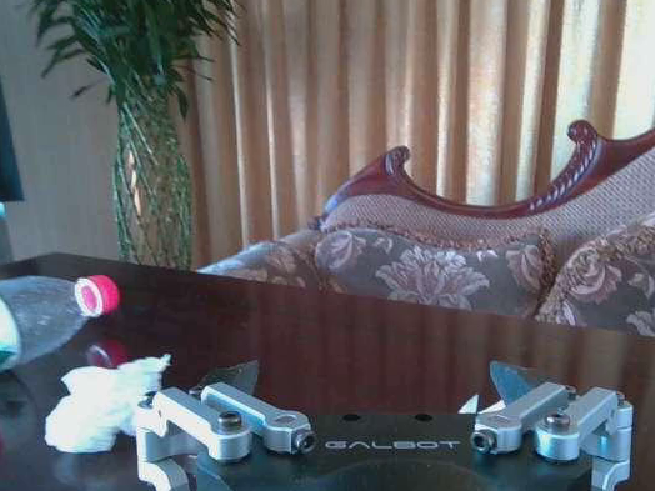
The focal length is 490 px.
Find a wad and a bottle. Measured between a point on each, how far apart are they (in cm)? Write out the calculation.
Wad: pixel (99, 402), depth ~ 25.8 cm
Bottle: pixel (14, 320), depth ~ 33.3 cm
Difference in the image plane ~ 10.3 cm
Depth difference = 33.3 - 25.8 = 7.5 cm
Distance = sqrt(difference in the image plane**2 + depth difference**2) = sqrt(10.3**2 + 7.5**2) = 12.7 cm
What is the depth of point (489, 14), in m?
1.915
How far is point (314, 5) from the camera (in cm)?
221.5
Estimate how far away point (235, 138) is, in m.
2.573
